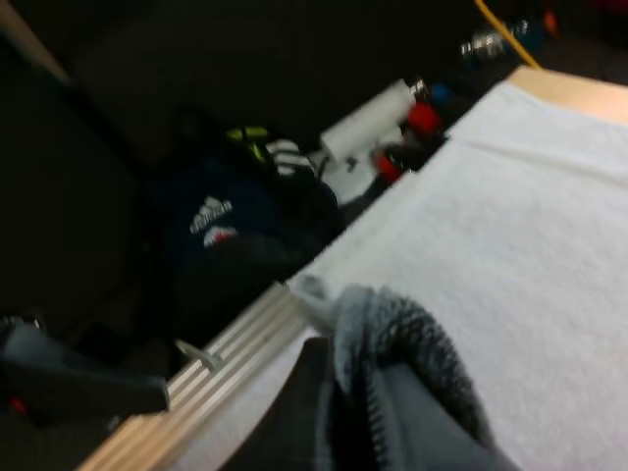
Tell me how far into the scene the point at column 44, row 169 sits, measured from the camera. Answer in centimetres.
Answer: The point at column 44, row 169 sits about 115.2 centimetres away.
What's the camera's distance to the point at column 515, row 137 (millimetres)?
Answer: 743 millimetres from the camera.
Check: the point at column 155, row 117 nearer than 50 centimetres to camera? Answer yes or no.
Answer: No
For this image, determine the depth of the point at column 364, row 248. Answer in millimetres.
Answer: The camera is 732 millimetres from the point at column 364, row 248.
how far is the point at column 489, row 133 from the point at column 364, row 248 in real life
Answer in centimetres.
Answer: It's about 22.3 centimetres.
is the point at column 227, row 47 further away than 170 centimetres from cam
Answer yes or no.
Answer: No
